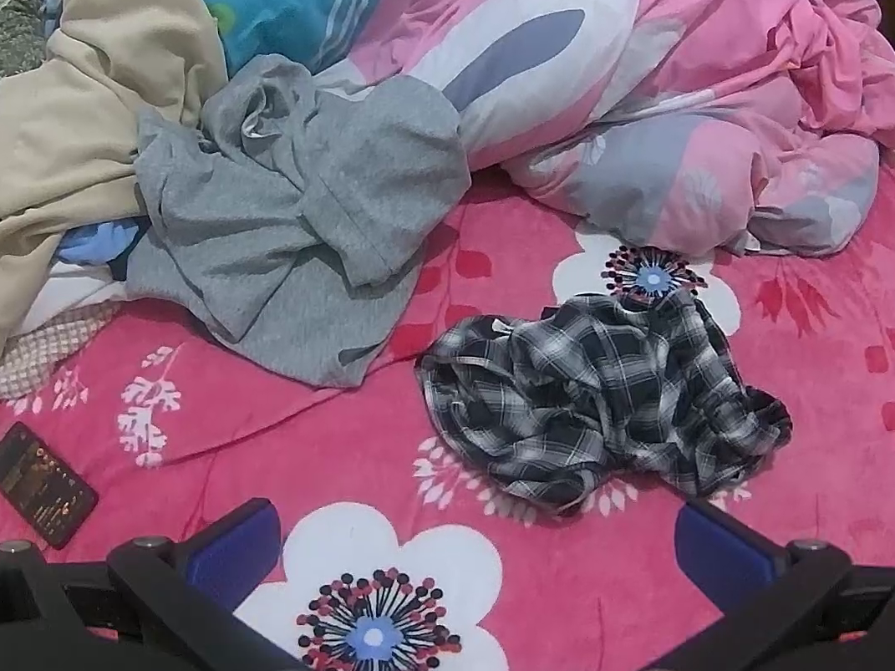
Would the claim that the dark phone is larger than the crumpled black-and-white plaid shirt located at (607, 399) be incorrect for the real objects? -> yes
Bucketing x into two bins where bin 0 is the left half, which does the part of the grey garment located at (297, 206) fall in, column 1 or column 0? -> column 0
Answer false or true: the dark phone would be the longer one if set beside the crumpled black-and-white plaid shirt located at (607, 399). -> false
